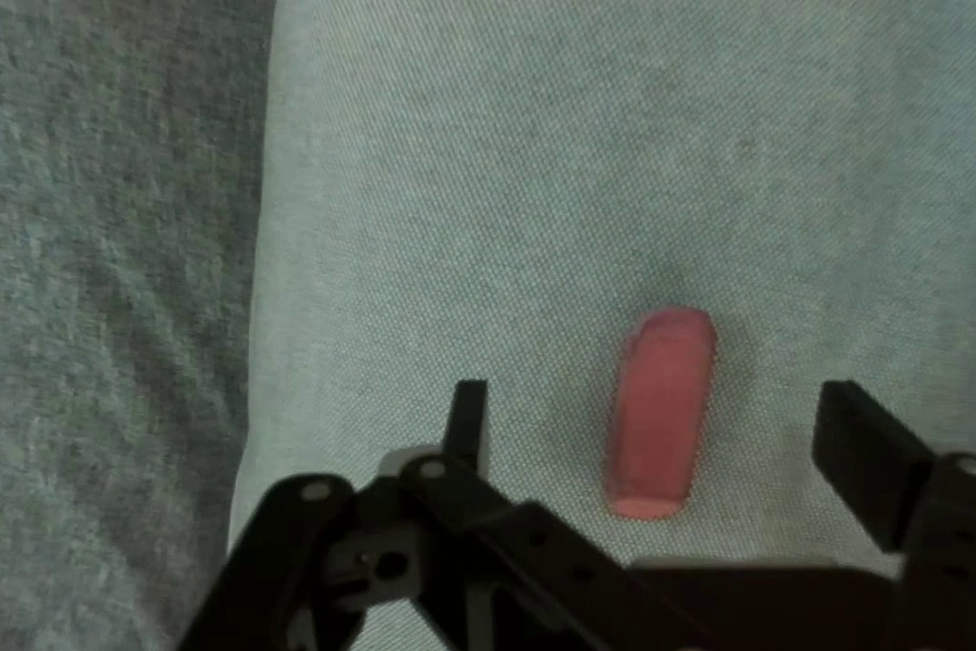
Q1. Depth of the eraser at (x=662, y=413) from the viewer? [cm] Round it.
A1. 18cm

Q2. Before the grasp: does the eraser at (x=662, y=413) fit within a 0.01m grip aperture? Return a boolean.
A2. false

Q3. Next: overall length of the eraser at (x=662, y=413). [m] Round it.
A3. 0.06m

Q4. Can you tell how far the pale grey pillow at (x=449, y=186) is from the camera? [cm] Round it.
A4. 18cm

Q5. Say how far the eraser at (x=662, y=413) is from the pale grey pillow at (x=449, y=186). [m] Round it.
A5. 0.08m

